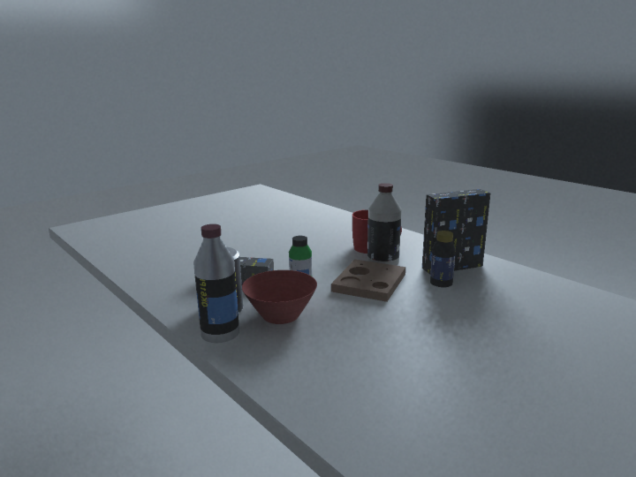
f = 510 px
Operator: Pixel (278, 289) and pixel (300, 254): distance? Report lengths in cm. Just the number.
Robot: 9.0
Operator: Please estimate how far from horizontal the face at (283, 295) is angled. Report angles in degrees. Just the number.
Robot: 59
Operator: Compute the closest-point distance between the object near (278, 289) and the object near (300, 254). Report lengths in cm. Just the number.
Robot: 5.7
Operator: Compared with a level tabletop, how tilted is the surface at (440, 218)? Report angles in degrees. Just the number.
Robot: 90
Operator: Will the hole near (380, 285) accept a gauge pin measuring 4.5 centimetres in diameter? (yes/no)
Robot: No.
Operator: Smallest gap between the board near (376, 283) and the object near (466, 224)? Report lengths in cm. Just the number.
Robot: 4.6
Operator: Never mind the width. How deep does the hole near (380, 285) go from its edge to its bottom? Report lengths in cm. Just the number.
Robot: 0.9
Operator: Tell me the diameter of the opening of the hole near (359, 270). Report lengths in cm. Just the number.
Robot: 4.2
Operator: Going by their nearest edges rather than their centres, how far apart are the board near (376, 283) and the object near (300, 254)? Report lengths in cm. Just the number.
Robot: 5.2
